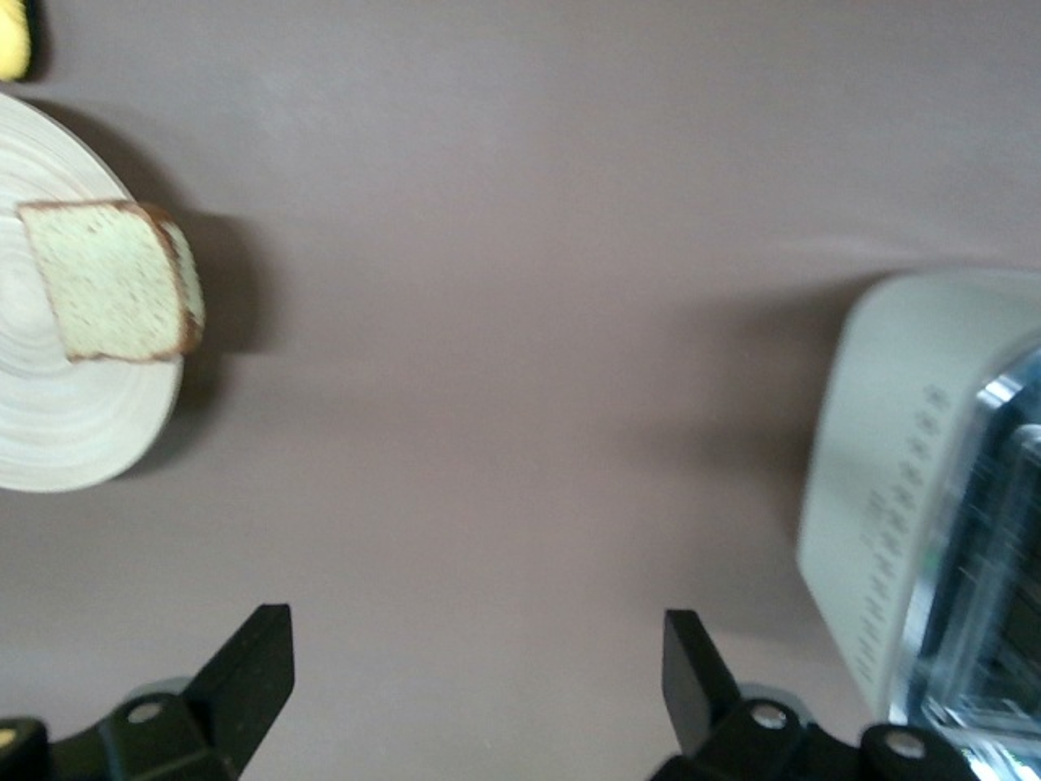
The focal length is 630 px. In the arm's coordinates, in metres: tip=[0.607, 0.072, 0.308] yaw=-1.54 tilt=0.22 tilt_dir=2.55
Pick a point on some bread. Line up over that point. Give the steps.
Bread: at (114, 259)
Where the gripper would land: (559, 354)
Offset right in the image ~ -0.294 m
Offset up in the image ~ 0.072 m
Image right, in the arm's axes = (cos(yaw), sin(yaw)) = (cos(-1.54), sin(-1.54)) = (0.031, -1.000)
Image up, in the arm's axes = (-sin(yaw), cos(yaw)) = (1.000, 0.031)
Move = offset right * image right + offset up * image up = -0.294 * (0.031, -1.000) + 0.072 * (1.000, 0.031) = (0.063, 0.296) m
Goal = tip + move = (0.607, 0.072) + (0.063, 0.296) = (0.670, 0.368) m
Length of the move = sqrt(0.063**2 + 0.296**2) = 0.303 m
Lined up to begin with (within 0.02 m)? 0.303 >= 0.02, so no
